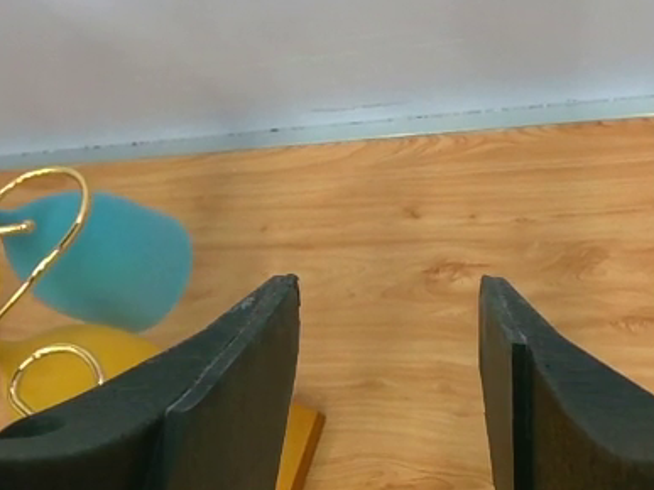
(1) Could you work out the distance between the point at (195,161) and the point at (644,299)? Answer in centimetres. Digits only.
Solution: 48.0
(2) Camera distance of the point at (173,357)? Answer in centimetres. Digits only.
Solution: 10.4
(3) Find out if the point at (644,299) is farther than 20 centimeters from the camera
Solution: Yes.
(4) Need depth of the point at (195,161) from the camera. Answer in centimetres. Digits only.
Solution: 79.7
